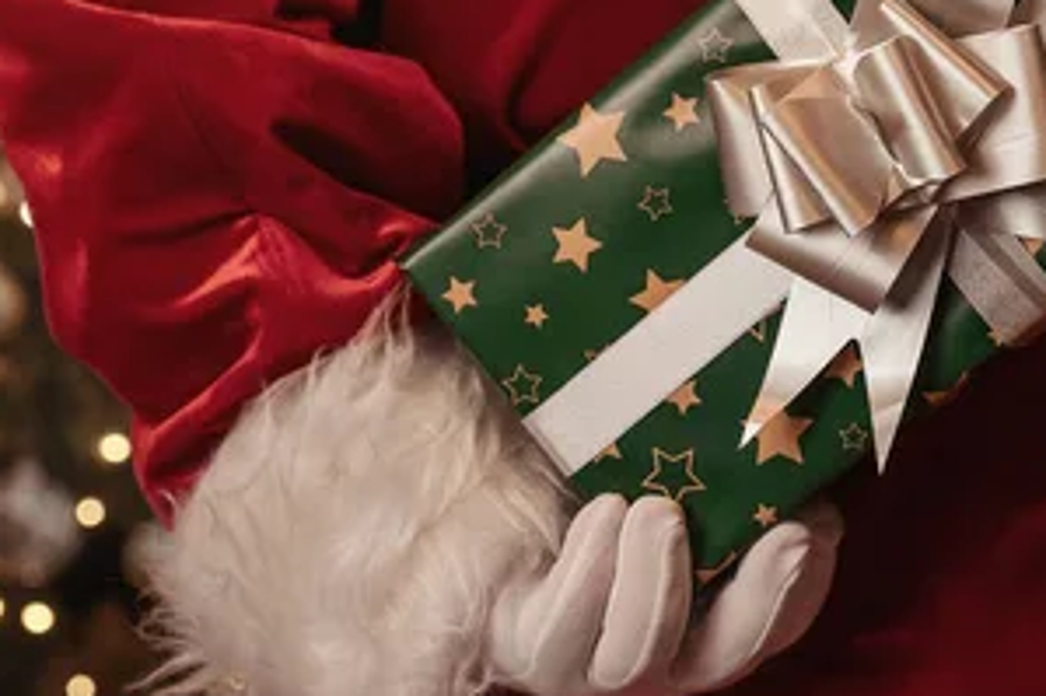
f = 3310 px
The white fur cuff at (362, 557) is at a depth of 38 in.
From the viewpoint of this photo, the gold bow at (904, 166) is 36 in away.
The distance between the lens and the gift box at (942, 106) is 36 in.
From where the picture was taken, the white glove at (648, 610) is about 37 in away.
